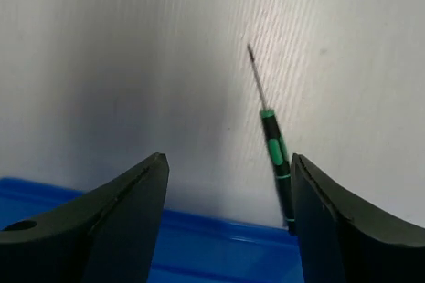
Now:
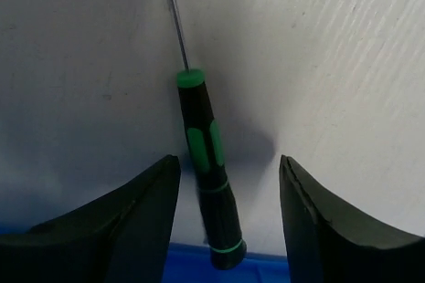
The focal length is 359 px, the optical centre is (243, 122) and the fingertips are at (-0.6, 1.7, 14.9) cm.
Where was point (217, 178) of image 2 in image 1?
[283, 166]
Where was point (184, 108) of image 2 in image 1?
[266, 127]
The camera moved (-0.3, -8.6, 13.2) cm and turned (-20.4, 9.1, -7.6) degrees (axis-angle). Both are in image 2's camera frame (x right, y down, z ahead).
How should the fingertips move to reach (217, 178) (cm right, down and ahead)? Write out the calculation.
In image 1: (283, 166)
Lens distortion: small
With the camera's turn undone = (283, 166) rotated by (20.4, -9.1, 7.6) degrees = (228, 38)
Parallax in y = 38 − 178 = -140 px
Pixels from centre = 38 − 122 = -84 px
Depth = (focal length × move down − pixels from centre × move ahead) / parallax = (359 × (-8.6) − (-84) × 13.2) / (-140) = (-3087.4 − (-1108.8)) / (-140) = -1978.6 / (-140) = 14.1 cm
Right of the camera = (x − centre x) × depth / focal length = (217 − 243) × 14.1 / 359 = -1.0 cm
Down from the camera = (y − centre y) × depth / focal length = (178 − 122) × 14.1 / 359 = 2.2 cm
From the fingertips = (right, down, depth) − fingertips = (-1.0, 2.2, 14.1) − (-0.6, 1.7, 14.9) = (-0.4, 0.5, -0.8) cm
Between the fingers? yes
